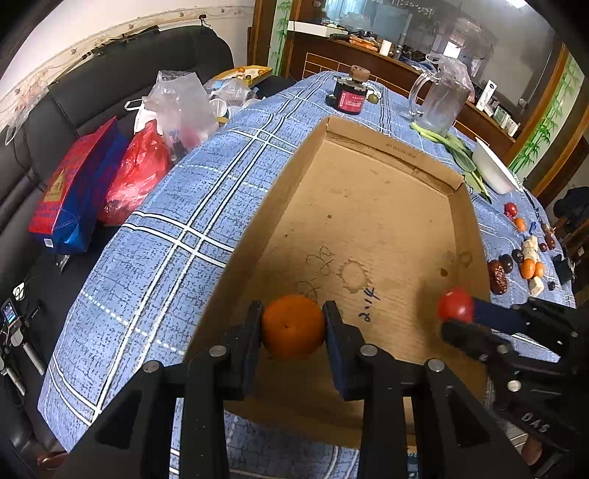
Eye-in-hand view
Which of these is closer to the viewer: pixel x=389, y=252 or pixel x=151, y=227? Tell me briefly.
Pixel x=151, y=227, by the look of it.
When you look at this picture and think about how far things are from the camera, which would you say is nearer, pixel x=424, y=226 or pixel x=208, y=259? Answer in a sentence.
Pixel x=208, y=259 is the nearer one.
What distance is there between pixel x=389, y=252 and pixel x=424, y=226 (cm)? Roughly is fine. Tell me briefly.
Approximately 7 centimeters.
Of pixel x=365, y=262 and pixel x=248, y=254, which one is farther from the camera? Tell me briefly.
Probably pixel x=365, y=262.
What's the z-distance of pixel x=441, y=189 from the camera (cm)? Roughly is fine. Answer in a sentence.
Pixel x=441, y=189 sits about 26 centimeters away.
